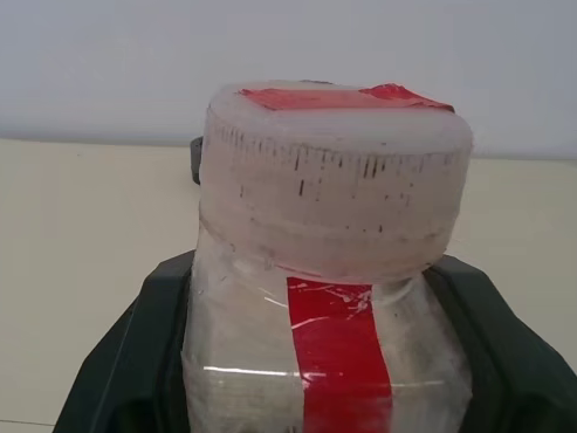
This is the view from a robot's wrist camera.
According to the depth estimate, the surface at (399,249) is 6.3 cm from the camera.
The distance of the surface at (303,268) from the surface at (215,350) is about 1.6 cm.
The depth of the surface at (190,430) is 6.3 cm.
